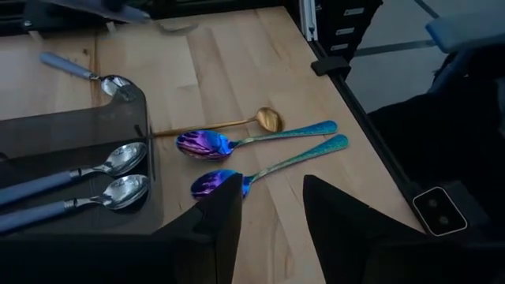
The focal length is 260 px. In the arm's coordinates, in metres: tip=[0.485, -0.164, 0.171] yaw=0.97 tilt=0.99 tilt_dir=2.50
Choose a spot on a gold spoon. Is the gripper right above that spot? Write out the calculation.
Gold spoon: at (268, 118)
Spot straight below the gripper: (255, 268)
Error right in the picture ≈ 0.016 m
Error up in the picture ≈ 0.171 m
Picture right, in the arm's axes = (cos(yaw), sin(yaw)) = (cos(0.97), sin(0.97)) = (0.565, 0.825)
Picture up, in the arm's axes = (-sin(yaw), cos(yaw)) = (-0.825, 0.565)
Move = error right × picture right + error up × picture up = 0.016 × (0.565, 0.825) + 0.171 × (-0.825, 0.565) = (-0.132, 0.110) m
Goal = tip + move = (0.485, -0.164) + (-0.132, 0.110) = (0.353, -0.054) m
Length of the move = √((-0.132)² + 0.110²) = 0.172 m
Lined up (within 0.02 m)? 0.172 ≥ 0.02, so no
